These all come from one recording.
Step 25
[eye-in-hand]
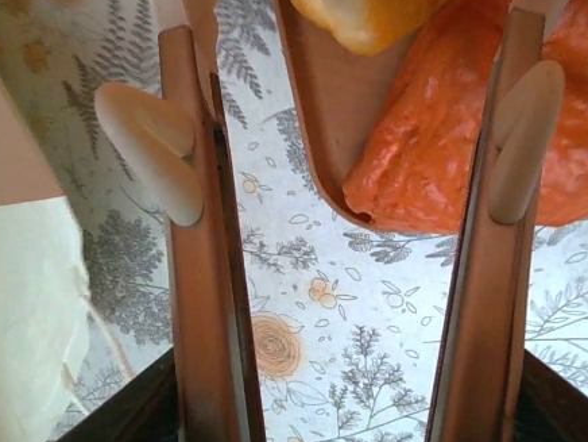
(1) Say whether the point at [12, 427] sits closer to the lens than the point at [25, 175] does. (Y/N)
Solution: N
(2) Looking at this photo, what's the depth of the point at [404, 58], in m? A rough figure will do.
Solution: 0.20 metres
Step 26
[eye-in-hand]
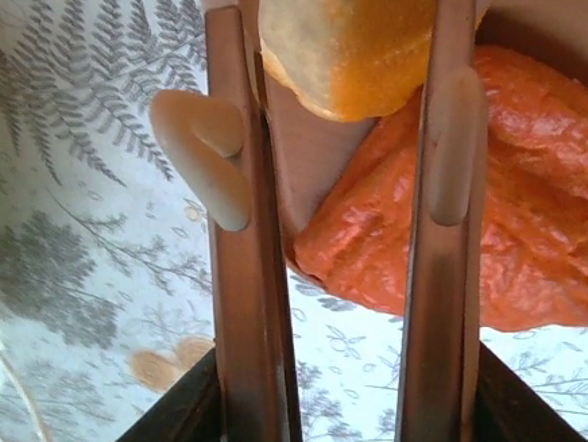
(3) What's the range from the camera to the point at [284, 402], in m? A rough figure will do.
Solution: 0.08 metres
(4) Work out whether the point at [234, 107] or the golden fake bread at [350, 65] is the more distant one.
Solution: The golden fake bread at [350, 65]
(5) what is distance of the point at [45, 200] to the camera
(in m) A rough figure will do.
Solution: 0.29 metres
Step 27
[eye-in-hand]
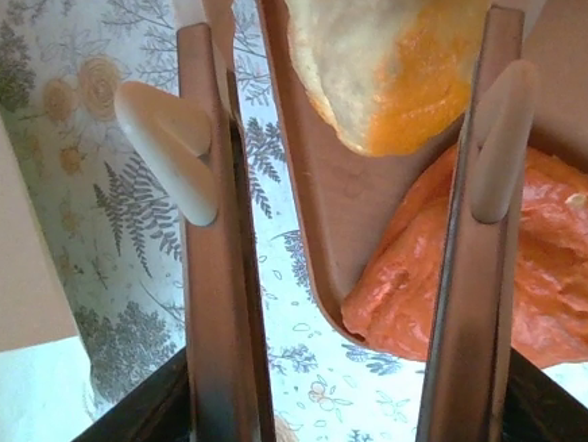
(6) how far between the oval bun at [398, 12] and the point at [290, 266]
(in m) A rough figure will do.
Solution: 0.16 metres
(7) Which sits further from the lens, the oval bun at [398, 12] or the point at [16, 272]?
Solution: The point at [16, 272]
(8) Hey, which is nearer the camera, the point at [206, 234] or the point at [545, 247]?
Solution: The point at [206, 234]
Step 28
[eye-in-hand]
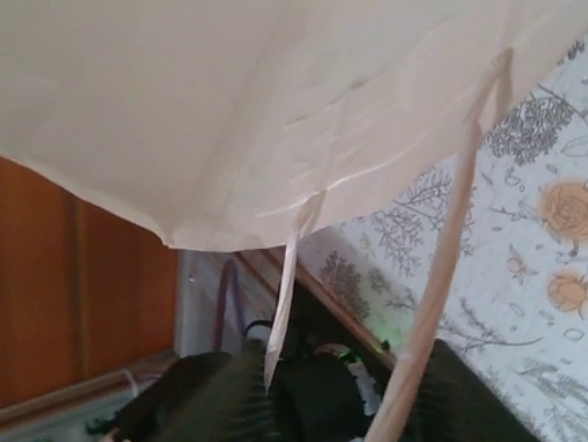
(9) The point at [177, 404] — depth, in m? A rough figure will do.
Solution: 0.31 metres
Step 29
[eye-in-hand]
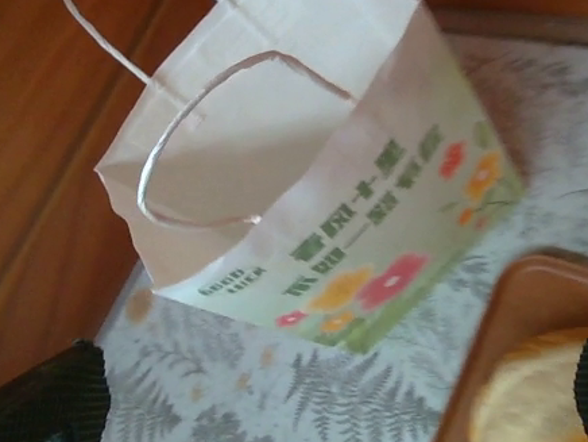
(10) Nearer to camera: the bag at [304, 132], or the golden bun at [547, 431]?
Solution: The golden bun
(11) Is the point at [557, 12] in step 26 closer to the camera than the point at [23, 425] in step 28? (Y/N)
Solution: Y
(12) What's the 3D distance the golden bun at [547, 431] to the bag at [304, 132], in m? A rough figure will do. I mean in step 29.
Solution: 0.26 metres
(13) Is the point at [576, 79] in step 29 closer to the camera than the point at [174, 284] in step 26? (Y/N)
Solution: N
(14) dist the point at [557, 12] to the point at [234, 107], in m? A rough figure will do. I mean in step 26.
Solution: 0.13 metres
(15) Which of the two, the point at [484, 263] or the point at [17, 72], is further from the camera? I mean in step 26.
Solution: The point at [17, 72]
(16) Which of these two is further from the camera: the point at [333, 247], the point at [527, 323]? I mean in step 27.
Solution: The point at [333, 247]
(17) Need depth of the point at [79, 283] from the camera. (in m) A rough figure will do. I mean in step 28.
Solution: 0.59 metres
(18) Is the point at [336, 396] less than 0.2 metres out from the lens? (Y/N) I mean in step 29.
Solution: N
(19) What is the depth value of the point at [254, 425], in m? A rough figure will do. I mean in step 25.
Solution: 0.08 metres
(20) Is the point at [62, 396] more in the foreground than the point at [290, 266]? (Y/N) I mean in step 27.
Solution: N
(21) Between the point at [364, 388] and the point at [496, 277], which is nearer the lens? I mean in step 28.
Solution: The point at [364, 388]
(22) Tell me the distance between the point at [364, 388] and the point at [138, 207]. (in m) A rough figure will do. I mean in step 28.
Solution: 0.14 metres
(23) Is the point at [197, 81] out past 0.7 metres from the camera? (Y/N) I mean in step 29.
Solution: N
